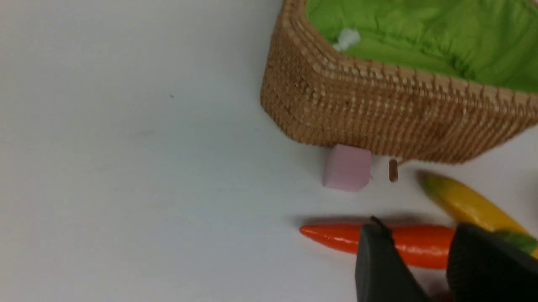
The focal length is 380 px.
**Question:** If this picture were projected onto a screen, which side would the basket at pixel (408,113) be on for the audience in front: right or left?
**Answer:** Right

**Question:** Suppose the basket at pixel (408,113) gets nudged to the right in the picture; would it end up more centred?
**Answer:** No

